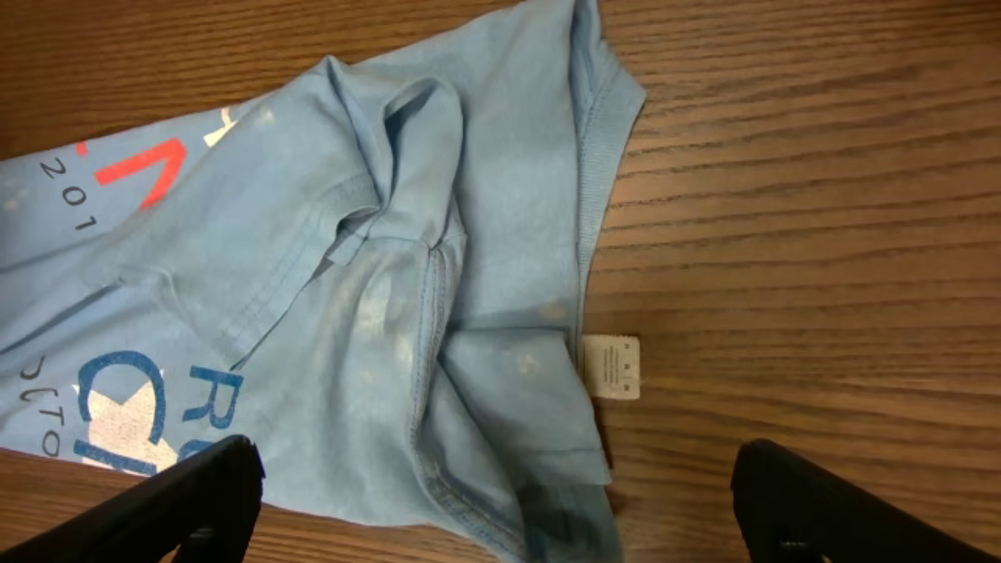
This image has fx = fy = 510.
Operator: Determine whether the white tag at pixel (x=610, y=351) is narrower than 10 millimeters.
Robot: no
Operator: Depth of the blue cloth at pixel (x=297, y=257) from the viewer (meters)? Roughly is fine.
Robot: 0.24
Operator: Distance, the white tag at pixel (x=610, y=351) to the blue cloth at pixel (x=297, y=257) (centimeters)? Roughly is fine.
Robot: 15
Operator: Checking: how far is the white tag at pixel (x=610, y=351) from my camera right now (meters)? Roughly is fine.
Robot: 0.21
